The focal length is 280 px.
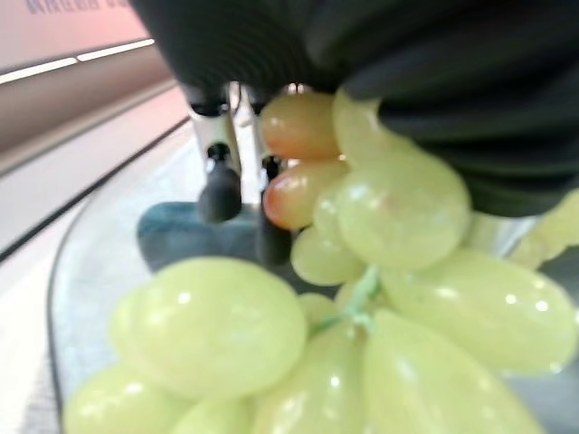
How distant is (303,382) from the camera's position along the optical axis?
0.221ft

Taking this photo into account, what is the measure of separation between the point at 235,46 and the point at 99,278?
220 mm

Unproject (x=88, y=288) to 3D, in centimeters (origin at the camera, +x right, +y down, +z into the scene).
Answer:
(-15.8, 4.5, 21.3)

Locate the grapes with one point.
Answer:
[362, 298]

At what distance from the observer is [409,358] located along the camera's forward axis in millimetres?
62

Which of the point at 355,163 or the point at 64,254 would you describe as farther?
the point at 64,254

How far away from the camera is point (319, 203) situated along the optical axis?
0.283ft

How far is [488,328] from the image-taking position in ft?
0.201

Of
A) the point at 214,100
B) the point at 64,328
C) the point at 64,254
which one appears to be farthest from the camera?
the point at 64,254

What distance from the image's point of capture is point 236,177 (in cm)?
11.9

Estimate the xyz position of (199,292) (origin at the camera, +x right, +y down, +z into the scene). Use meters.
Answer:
(-0.021, 0.014, 0.060)

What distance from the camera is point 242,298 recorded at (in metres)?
0.063

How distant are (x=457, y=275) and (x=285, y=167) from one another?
0.082m

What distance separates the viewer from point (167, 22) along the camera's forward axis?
0.066 m

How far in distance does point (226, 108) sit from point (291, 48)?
4.9 centimetres

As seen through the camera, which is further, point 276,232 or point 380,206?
point 276,232

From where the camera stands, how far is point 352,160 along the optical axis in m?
0.077
